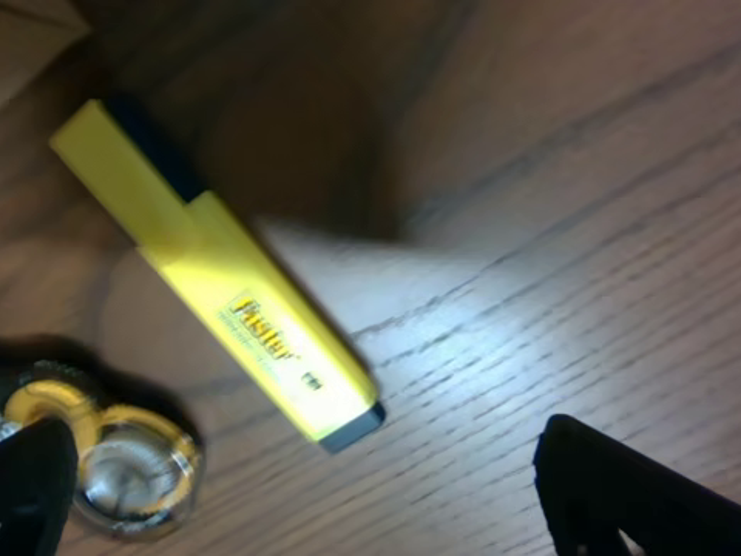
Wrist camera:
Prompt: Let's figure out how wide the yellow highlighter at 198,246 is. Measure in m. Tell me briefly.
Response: The width of the yellow highlighter at 198,246 is 0.025 m.

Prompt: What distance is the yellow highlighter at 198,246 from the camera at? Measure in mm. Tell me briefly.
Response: In this image, the depth of the yellow highlighter at 198,246 is roughly 133 mm.

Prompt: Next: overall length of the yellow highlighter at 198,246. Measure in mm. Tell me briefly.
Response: Tip to tip, the yellow highlighter at 198,246 measures about 119 mm.

